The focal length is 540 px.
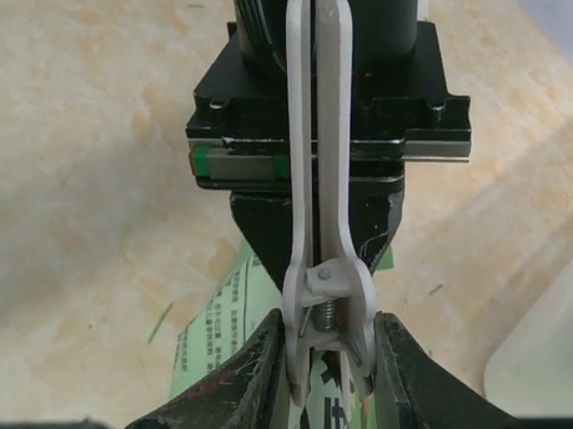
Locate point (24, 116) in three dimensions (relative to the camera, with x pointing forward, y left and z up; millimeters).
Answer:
(365, 163, 61)

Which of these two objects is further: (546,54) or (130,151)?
(546,54)

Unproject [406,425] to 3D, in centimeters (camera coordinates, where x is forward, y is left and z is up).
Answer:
(7.7, -1.8, -3.1)

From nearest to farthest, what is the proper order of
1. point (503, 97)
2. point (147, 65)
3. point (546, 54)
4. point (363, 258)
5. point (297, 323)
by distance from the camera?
point (297, 323), point (363, 258), point (147, 65), point (503, 97), point (546, 54)

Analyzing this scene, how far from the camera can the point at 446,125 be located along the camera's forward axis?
145mm

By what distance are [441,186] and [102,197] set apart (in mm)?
256

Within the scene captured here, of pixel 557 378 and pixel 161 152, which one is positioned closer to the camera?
pixel 557 378

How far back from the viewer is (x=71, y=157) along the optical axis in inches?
14.19

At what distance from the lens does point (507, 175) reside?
1.532ft

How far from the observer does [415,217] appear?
1.365 ft

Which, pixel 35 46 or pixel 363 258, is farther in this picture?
pixel 35 46

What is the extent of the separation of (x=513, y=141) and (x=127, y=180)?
13.45 inches

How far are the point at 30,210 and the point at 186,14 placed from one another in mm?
200

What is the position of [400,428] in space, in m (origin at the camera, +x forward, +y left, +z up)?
(0.081, -0.018, -0.033)

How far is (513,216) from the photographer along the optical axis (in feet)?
1.463

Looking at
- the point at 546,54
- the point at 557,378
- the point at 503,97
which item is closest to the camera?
the point at 557,378

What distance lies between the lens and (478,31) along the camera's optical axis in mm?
548

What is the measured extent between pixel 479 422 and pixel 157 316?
0.279 metres

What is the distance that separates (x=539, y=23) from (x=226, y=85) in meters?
0.560

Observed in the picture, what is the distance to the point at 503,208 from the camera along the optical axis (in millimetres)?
447

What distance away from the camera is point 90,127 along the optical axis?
374mm

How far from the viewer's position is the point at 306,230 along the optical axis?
134 mm

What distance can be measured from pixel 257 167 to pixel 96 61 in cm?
28.8
